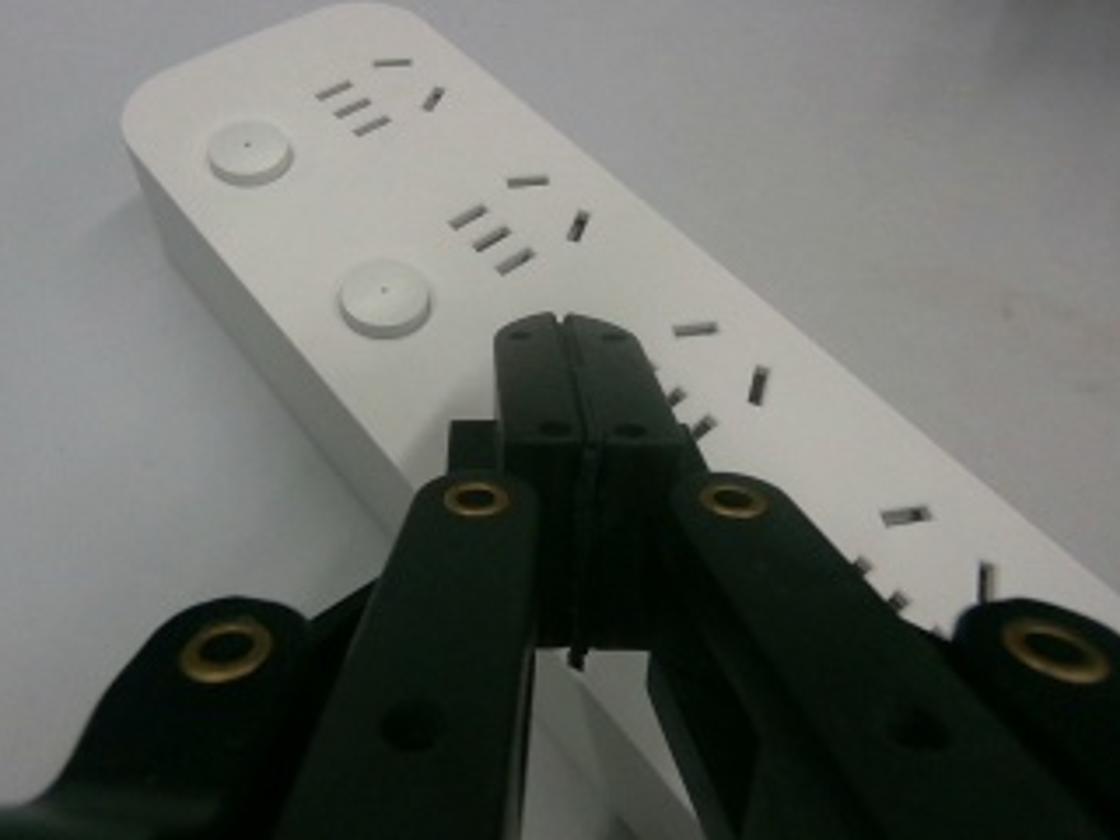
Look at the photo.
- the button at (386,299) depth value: 12 cm.
